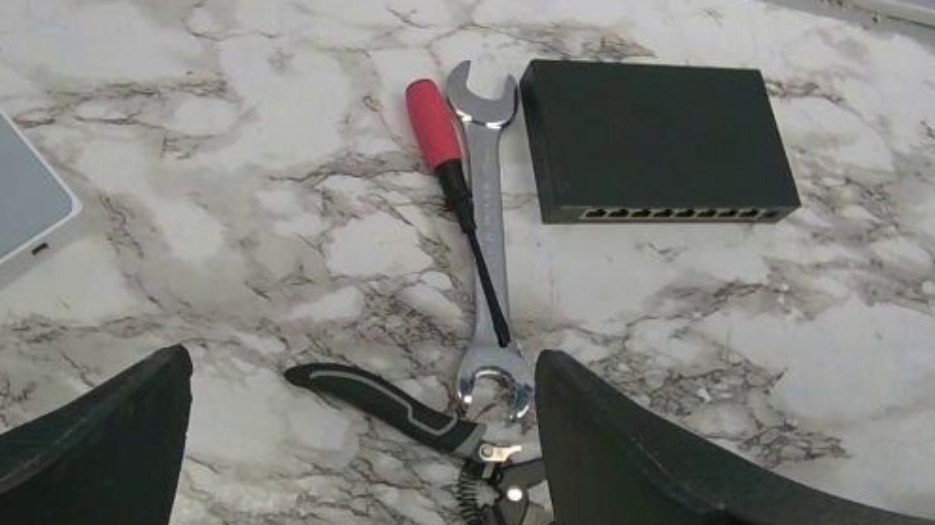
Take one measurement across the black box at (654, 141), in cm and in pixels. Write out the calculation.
Physical span ≈ 16.1 cm
Opposite edges: (529, 141), (781, 141)
Span in pixels = 781 - 529 = 252 px
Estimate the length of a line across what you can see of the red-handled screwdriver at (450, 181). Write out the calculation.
Physical span ≈ 16.4 cm
Opposite edges: (420, 80), (499, 344)
Span in pixels = √((499 - 420)² + (344 - 80)²) = 276 px
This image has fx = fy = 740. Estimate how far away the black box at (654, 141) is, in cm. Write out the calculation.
Depth = focal length × physical span / span in pixels = 740 × 16.1 / 252 = 47.3 cm
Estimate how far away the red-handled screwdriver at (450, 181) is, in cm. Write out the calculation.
Depth = focal length × physical span / span in pixels = 740 × 16.4 / 276 = 44.0 cm
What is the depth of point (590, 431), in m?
0.107
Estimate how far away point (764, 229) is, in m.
0.462
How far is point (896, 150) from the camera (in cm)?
50.7
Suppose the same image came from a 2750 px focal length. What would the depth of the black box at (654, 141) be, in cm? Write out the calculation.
Depth = focal length × physical span / span in pixels = 2750 × 16.1 / 252 = 175.7 cm
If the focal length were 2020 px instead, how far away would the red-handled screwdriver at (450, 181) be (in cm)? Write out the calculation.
Depth = focal length × physical span / span in pixels = 2020 × 16.4 / 276 = 120.0 cm
